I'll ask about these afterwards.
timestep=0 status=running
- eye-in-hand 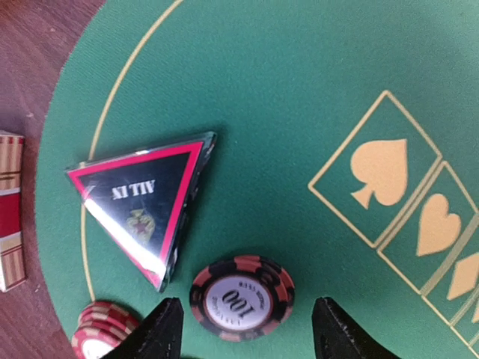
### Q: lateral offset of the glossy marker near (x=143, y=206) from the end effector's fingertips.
It's 0.039 m left.

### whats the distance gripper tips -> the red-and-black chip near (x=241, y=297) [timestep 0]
Something like 0.008 m.

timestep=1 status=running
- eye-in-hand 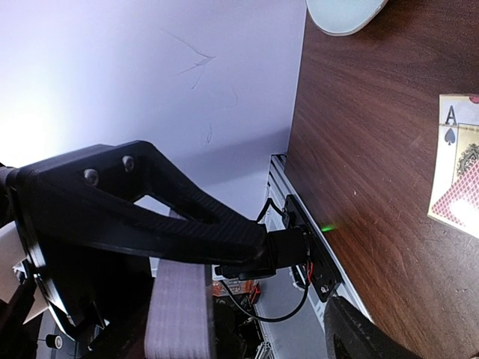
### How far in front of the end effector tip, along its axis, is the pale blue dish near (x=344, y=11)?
0.220 m along the approach axis.

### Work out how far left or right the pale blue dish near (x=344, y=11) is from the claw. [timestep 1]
0.111 m right or so.

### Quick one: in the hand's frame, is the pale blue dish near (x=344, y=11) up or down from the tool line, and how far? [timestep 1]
The pale blue dish near (x=344, y=11) is 0.167 m up.

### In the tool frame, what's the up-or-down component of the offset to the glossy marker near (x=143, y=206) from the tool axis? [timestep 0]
A correction of 0.041 m up.

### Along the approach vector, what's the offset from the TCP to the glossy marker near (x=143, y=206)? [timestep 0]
Roughly 0.016 m ahead of the tips.

